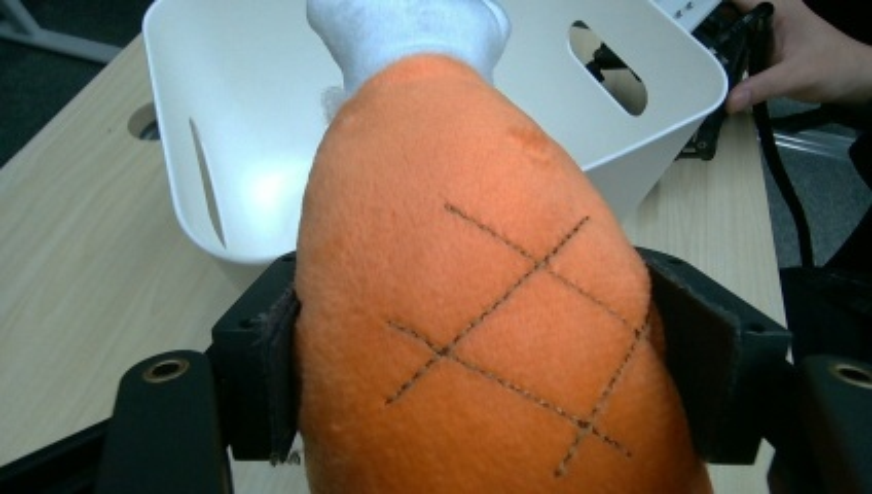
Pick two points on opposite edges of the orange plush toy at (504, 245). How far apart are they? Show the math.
Actual size: about 5.9 cm
Opposite edges: (299, 245), (630, 245)
Size in the image = 630 - 299 = 331 px
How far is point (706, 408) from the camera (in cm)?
7.0
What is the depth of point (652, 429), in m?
0.07
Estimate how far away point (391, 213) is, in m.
0.07
